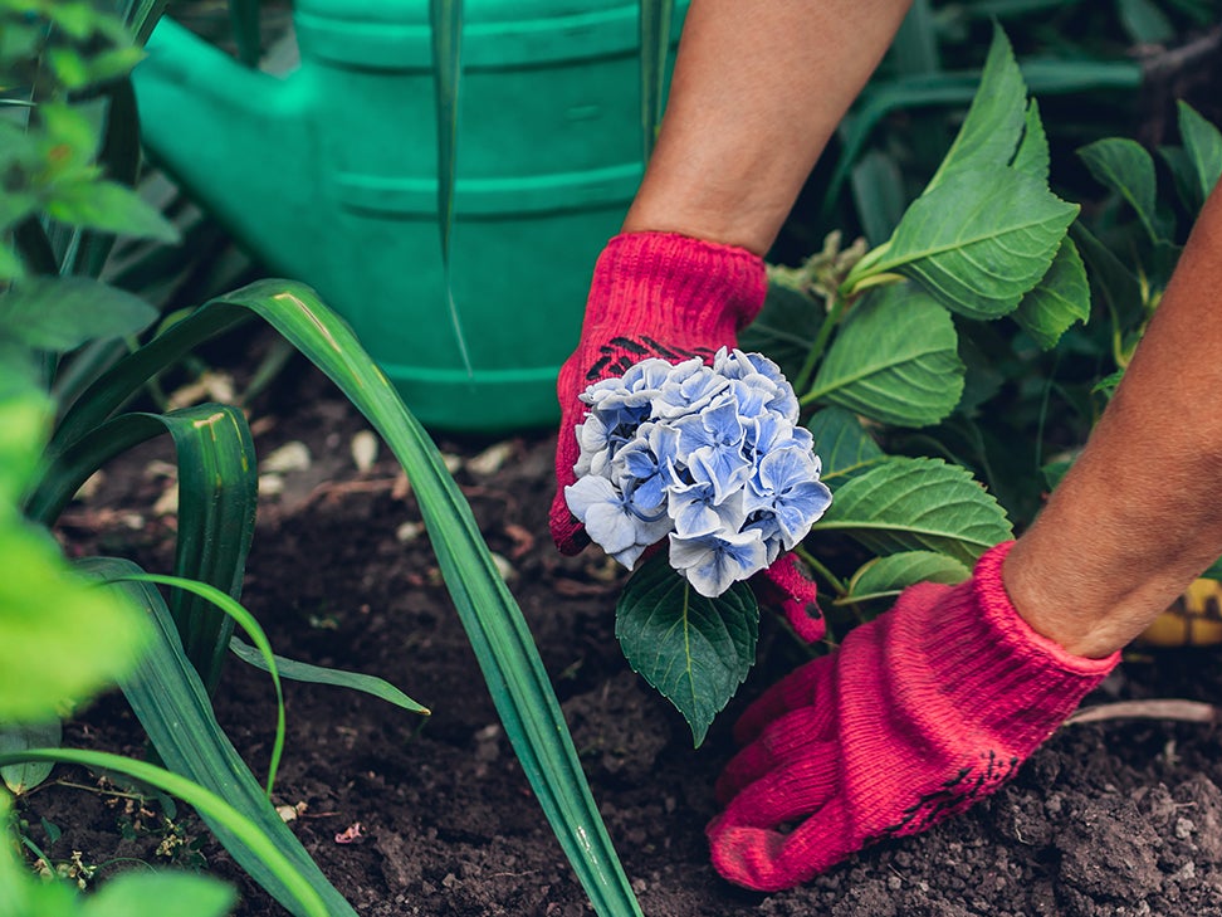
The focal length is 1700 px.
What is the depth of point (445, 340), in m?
0.97
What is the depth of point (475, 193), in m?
0.91
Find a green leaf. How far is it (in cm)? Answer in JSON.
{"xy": [444, 536], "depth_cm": 61.8}
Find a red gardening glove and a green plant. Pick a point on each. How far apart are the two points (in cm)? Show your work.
Red gardening glove: at (894, 731), depth ~ 69.1 cm
Green plant: at (951, 377), depth ~ 74.8 cm
Gap in the image plane ~ 14.9 cm
Depth gap = 74.8 - 69.1 = 5.7 cm
Distance = sqrt(gap in the image plane**2 + depth gap**2) = sqrt(14.9**2 + 5.7**2) = 16.0 cm
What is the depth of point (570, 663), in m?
0.84
